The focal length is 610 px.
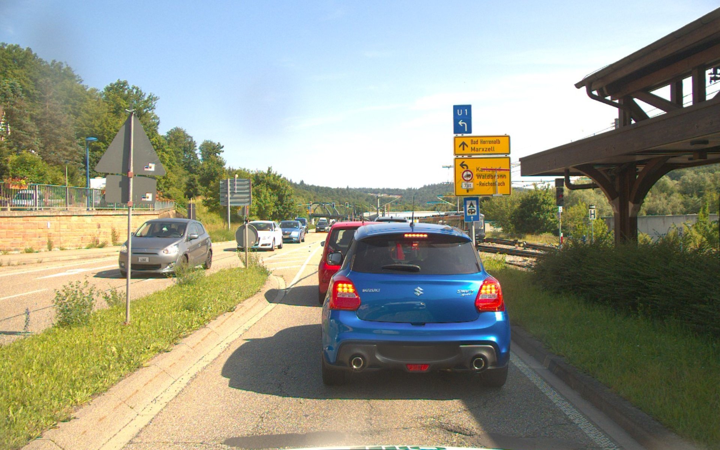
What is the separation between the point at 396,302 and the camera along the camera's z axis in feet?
17.2

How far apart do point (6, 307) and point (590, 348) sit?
9.42 meters

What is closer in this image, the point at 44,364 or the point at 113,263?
the point at 44,364

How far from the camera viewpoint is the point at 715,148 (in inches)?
411

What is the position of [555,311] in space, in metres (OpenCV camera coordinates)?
(2.74, 1.23, 8.74)

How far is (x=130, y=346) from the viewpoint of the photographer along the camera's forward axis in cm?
622

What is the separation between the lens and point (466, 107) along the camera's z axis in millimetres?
19408

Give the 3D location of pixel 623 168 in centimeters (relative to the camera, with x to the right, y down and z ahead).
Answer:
(545, -107, 1279)

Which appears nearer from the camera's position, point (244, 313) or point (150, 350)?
point (150, 350)

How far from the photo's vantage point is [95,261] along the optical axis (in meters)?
21.9

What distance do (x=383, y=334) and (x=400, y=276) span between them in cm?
50

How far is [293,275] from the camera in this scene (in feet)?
53.9

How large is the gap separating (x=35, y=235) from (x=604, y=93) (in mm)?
21228

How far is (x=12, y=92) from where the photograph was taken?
7111 cm

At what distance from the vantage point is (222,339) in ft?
25.5

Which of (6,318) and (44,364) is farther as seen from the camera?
(6,318)

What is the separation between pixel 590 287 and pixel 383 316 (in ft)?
20.5

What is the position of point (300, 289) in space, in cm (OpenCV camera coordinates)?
(-145, 143, 1333)

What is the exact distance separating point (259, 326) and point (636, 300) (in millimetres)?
5433

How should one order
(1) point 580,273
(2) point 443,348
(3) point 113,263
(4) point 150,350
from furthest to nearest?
1. (3) point 113,263
2. (1) point 580,273
3. (4) point 150,350
4. (2) point 443,348

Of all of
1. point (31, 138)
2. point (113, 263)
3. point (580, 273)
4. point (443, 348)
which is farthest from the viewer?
point (31, 138)

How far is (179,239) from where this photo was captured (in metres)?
16.3

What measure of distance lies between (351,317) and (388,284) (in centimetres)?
43
